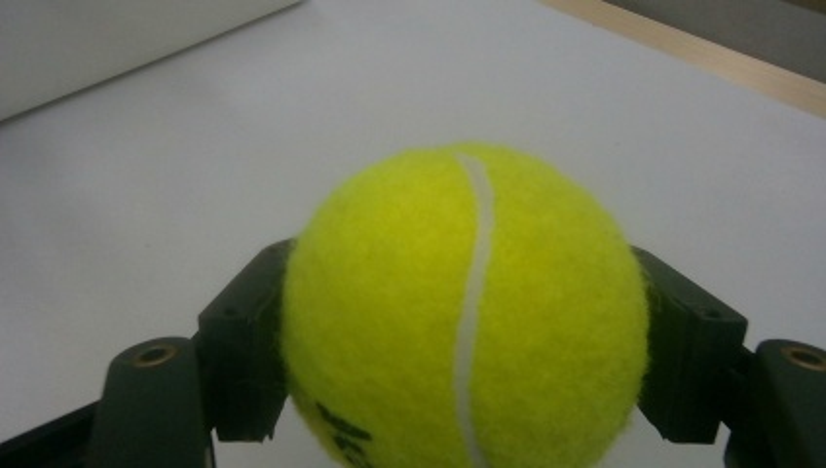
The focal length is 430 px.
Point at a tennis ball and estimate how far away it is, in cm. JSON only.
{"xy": [466, 324], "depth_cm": 5.7}
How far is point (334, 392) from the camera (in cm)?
6.2
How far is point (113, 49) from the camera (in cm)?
26.7
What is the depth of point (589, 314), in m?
0.061
